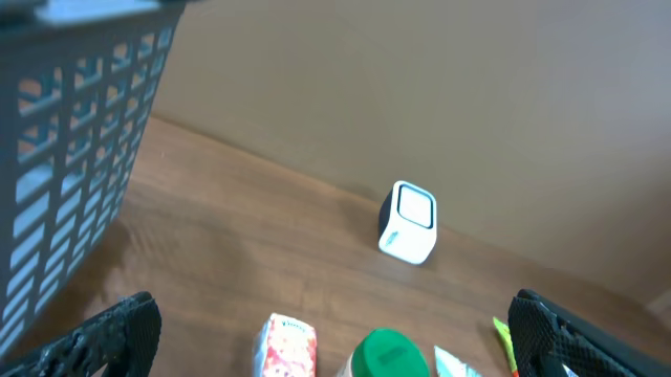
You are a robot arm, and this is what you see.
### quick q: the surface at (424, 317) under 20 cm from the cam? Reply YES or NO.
NO

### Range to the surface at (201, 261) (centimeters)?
approx. 40 cm

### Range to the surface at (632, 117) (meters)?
approx. 0.63 m

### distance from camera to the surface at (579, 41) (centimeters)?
approx. 56 cm

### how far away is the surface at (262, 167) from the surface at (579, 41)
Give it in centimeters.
approx. 59 cm

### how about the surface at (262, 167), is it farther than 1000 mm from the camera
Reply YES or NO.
NO

